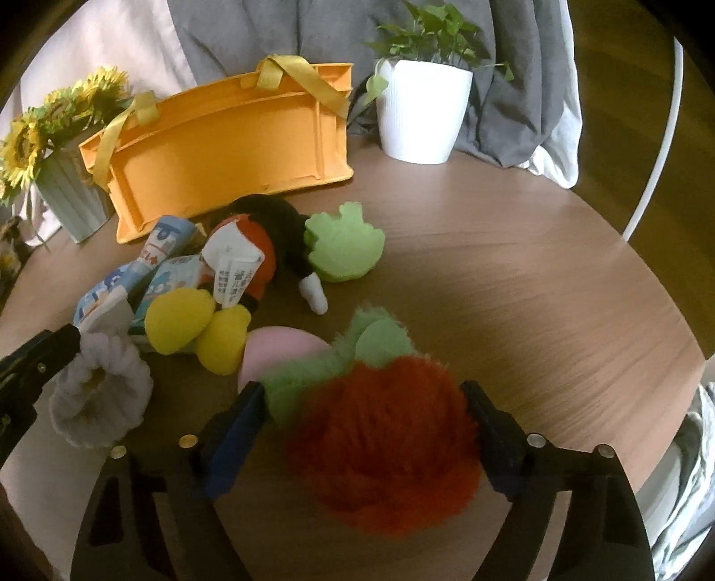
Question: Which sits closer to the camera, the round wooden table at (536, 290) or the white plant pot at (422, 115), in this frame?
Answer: round wooden table

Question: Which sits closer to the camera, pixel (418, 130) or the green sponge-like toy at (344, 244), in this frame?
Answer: green sponge-like toy at (344, 244)

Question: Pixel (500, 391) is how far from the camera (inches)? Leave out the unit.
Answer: 5.6

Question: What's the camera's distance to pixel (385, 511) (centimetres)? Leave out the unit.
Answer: 7.1

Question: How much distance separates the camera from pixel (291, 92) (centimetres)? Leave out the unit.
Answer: 18.6

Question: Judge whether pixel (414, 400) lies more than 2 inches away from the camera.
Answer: Yes.

